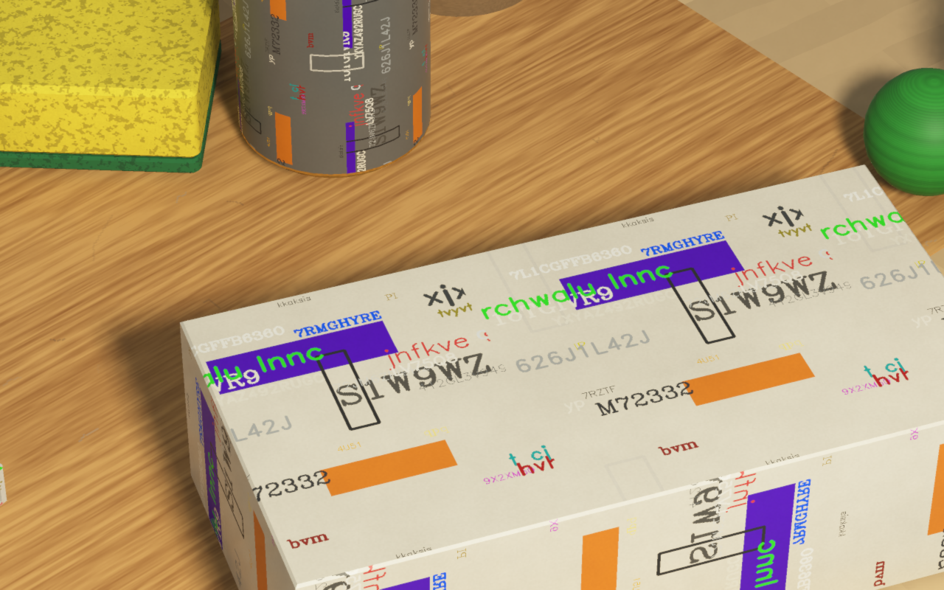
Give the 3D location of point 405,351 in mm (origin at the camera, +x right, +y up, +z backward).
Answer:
(-19, -16, -949)

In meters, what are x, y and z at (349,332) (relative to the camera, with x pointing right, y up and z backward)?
(-0.036, -0.011, -0.955)

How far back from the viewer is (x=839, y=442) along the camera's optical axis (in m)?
0.922

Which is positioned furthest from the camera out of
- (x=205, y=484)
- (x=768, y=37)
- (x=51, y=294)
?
(x=768, y=37)

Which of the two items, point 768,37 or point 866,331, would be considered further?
point 768,37

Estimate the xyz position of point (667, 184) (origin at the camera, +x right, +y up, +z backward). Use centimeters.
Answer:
(6.6, 3.7, -110.7)

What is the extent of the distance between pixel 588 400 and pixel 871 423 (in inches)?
3.16

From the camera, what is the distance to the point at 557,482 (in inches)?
35.79

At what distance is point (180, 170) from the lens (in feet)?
3.638

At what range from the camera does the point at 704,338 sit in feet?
3.129

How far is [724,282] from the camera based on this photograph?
97.2 cm

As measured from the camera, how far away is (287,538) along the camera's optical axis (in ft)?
2.929

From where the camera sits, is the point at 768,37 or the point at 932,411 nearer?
the point at 932,411

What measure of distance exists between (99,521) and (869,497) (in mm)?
231

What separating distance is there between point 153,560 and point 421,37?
0.215 m

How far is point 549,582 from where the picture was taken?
35.97 inches

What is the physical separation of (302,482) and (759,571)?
5.38 inches

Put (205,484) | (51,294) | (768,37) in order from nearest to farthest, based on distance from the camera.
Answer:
1. (205,484)
2. (51,294)
3. (768,37)

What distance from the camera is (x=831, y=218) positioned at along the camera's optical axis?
99.5 centimetres

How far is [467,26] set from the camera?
3.850ft

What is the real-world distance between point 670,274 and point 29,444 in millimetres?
206

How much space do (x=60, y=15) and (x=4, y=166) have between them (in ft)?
0.182

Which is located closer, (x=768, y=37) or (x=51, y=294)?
(x=51, y=294)
